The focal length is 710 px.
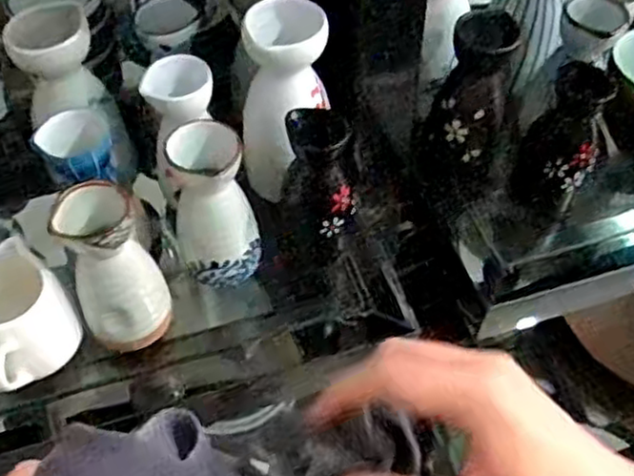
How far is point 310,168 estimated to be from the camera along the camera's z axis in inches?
19.70

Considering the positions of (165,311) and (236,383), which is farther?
(236,383)

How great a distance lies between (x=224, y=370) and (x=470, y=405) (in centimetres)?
39.3

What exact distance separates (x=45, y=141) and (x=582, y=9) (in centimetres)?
41.4

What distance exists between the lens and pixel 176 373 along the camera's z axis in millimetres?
636

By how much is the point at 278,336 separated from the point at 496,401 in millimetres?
384

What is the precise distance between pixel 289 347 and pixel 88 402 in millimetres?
184

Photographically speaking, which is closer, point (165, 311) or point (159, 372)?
point (165, 311)

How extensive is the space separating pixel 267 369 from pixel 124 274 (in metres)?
0.221

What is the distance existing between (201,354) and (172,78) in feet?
0.846

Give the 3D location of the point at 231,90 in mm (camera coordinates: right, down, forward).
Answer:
(-81, -138, 660)

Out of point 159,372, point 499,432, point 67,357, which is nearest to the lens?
point 499,432

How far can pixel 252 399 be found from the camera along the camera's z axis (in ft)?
2.165

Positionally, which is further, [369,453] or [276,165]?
[276,165]

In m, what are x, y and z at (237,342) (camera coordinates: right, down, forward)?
(-0.073, 0.096, 0.655)

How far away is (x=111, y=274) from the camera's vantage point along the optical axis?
1.568ft

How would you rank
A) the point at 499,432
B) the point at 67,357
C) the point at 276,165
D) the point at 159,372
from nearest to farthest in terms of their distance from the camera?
the point at 499,432
the point at 67,357
the point at 276,165
the point at 159,372

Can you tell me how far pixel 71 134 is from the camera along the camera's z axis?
487 mm

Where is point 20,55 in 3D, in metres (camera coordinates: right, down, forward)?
(-0.211, -0.129, 0.492)

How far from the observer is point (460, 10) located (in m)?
0.590

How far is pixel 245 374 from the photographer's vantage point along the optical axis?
2.164ft

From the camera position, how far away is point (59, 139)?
0.477m

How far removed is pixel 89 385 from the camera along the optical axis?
0.594 metres
